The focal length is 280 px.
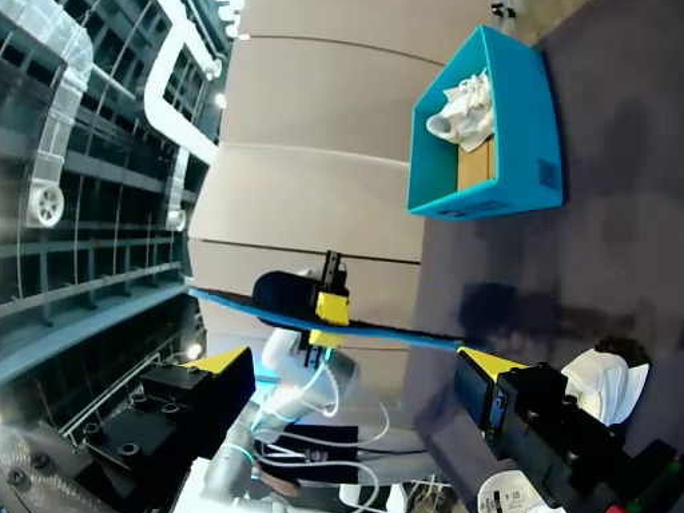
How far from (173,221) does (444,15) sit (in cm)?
575.6

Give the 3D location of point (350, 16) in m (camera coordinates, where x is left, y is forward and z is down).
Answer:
(-0.033, 1.337, -1.558)

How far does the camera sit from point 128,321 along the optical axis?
159.04 inches

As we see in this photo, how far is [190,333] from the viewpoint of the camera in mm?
5872

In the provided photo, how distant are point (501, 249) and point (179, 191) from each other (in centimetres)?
597.9

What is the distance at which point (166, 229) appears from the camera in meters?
5.101

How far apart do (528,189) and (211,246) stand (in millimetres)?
1617

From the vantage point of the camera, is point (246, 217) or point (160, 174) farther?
point (160, 174)

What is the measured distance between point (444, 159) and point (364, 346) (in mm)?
1690

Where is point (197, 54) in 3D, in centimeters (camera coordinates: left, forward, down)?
(280.2, 375.4, -377.2)

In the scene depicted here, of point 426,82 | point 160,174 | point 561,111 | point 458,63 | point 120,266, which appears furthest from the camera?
point 160,174

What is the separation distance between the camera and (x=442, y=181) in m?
0.674

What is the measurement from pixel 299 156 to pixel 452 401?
1682mm

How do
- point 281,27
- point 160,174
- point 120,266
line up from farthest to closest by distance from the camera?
point 160,174 → point 120,266 → point 281,27

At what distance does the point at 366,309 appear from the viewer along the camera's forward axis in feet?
5.895

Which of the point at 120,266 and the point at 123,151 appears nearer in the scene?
the point at 123,151

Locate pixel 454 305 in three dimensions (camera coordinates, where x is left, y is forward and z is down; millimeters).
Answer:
(-281, 657, 124)

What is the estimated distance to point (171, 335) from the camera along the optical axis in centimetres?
559.7

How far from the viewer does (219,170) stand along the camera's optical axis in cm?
167.4

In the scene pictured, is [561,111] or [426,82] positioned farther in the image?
[426,82]

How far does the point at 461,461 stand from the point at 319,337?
54.5 cm

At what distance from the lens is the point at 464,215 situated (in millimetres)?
565

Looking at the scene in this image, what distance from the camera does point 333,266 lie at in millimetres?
319
